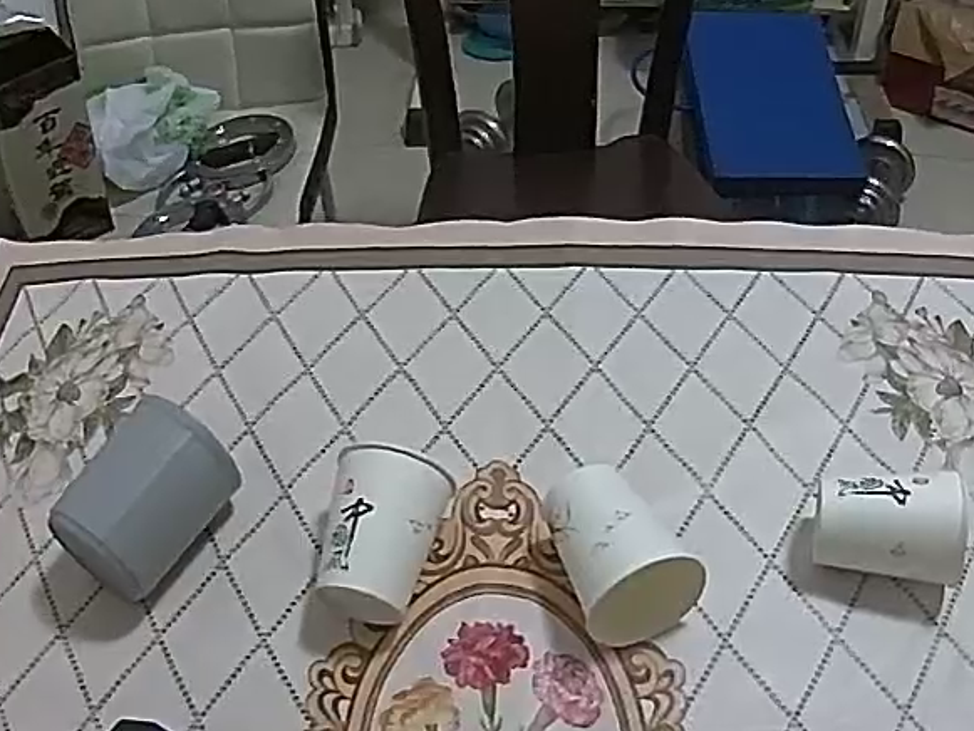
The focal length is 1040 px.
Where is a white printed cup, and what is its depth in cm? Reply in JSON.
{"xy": [874, 520], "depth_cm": 58.8}
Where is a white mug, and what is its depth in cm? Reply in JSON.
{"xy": [632, 574], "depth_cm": 54.2}
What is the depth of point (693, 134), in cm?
176.6
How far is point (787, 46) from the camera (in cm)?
191.7
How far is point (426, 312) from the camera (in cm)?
74.8
